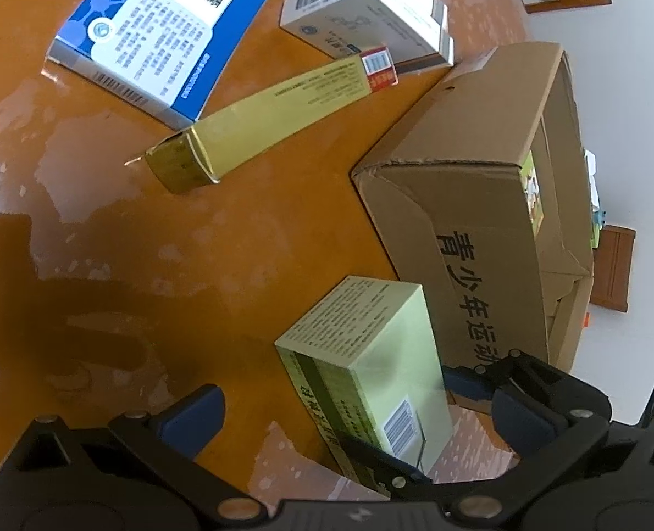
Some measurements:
The spot at <276, 112> has a depth from the camera of 155 mm.
From the lens, the spot at <460, 411> is about 411 mm away.
The vector from the spot at <460, 411> to the spot at <262, 137> has a length of 373 mm.
In the real scene, the spot at <98, 400> and the spot at <273, 382> are separated by 98 mm, point to point.
From the lens, the spot at <99, 3> is about 111 mm away.
As far as I can tell, the spot at <273, 382> is 216 mm from the camera.
Seen from the camera, the spot at <262, 137> lies at a depth of 152 mm.
